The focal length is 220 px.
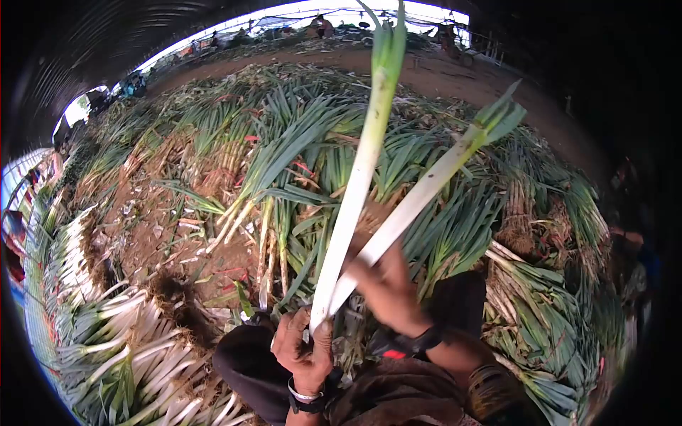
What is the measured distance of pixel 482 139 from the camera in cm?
22.2

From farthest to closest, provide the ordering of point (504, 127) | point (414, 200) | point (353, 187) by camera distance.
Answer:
point (504, 127), point (414, 200), point (353, 187)

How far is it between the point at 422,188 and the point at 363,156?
0.078 m

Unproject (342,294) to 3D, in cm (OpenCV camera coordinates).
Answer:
(0.6, 9.4, 22.2)

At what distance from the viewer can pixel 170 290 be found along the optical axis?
0.858 meters

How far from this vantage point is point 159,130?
2090 millimetres

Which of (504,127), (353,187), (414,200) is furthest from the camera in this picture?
(504,127)

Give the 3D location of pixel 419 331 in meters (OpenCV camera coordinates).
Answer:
(0.095, 0.141, 0.208)

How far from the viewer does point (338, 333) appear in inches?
26.06

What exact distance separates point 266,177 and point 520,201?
1444 millimetres

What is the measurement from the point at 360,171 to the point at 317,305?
0.469ft

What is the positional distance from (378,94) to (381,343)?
279mm

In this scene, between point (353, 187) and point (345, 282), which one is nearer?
point (353, 187)

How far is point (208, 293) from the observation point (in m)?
0.889

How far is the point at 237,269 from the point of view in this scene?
0.979 metres

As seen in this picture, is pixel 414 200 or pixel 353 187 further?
pixel 414 200

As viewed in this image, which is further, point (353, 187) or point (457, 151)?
point (457, 151)

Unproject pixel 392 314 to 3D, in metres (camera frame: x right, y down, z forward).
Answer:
(0.057, 0.110, 0.202)

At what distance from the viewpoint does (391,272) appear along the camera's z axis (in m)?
0.207

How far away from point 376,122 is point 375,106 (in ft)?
0.056

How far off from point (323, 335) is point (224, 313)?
86.0 centimetres

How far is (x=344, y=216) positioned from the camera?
194mm

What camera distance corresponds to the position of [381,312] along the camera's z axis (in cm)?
20.5
